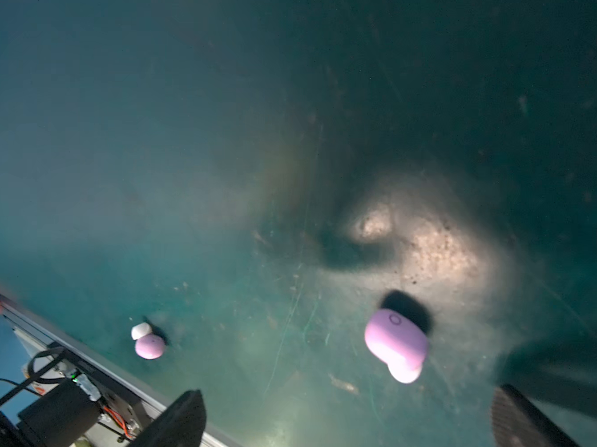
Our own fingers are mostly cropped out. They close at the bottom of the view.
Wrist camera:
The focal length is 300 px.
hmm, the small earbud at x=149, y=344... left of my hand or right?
Left, as far as I can tell.
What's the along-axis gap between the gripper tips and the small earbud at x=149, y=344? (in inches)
3.7 inches more.
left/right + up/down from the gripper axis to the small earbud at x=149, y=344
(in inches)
Shift 5.3 inches left and 2.8 inches down.
